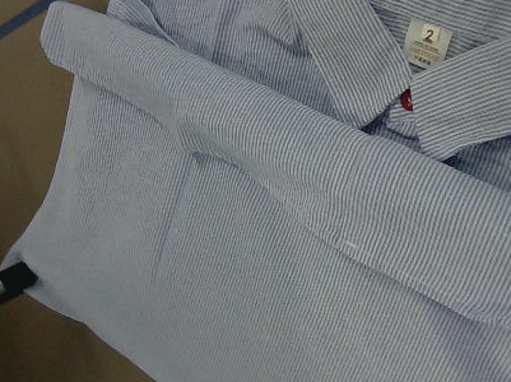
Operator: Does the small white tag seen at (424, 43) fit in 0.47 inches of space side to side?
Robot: No.
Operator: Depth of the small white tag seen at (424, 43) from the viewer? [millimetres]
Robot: It's 315 millimetres away.
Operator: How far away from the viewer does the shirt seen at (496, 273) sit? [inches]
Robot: 11.2 inches, roughly.
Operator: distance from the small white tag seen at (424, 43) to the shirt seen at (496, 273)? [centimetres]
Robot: 12.4 centimetres or so.
